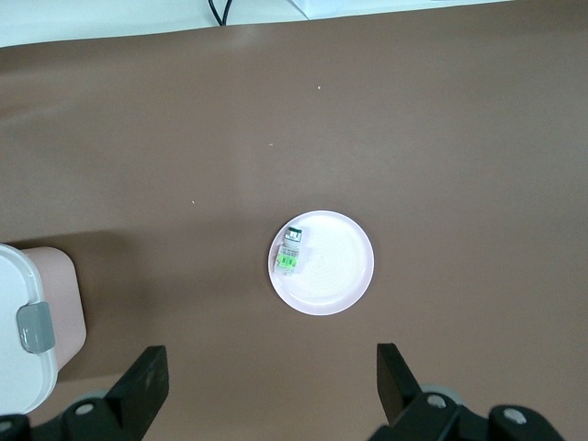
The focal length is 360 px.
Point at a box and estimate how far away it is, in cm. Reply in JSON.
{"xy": [24, 326], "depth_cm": 46.6}
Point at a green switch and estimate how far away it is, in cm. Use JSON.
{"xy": [291, 251], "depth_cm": 60.5}
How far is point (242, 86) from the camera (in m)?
0.61
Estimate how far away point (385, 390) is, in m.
0.14
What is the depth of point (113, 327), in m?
0.63
